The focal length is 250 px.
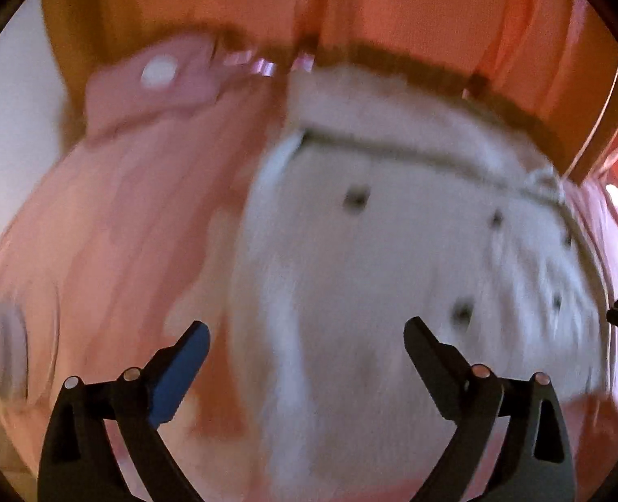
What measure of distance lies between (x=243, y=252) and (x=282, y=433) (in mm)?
132

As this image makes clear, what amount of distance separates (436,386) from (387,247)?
13.4 centimetres

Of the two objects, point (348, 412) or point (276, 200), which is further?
point (276, 200)

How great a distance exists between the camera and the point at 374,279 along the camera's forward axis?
0.183 metres

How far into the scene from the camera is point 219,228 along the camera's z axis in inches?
8.16

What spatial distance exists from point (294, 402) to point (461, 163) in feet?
0.979

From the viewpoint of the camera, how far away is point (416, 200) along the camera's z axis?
22.7cm

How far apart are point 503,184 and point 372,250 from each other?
0.229 m

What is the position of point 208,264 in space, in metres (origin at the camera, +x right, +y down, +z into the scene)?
(-0.080, 0.010, 0.190)

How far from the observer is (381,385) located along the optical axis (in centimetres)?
14.4

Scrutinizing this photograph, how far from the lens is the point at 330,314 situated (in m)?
0.167

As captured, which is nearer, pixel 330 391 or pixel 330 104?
pixel 330 391

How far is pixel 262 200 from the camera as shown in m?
0.209

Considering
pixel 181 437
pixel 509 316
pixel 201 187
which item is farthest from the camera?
pixel 201 187

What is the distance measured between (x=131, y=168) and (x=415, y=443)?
0.389m

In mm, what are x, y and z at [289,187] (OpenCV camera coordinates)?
(-17, -57, 221)

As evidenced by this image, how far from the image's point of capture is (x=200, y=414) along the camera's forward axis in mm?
130

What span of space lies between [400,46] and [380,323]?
0.433 metres

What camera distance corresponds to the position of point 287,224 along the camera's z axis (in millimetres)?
203

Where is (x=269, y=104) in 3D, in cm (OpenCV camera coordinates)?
(-5.6, -20.8, 31.1)

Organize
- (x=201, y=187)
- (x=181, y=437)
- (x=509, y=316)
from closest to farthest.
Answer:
(x=181, y=437) < (x=509, y=316) < (x=201, y=187)

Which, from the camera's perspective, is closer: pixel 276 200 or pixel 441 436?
pixel 441 436

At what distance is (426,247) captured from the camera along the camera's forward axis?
7.87 inches
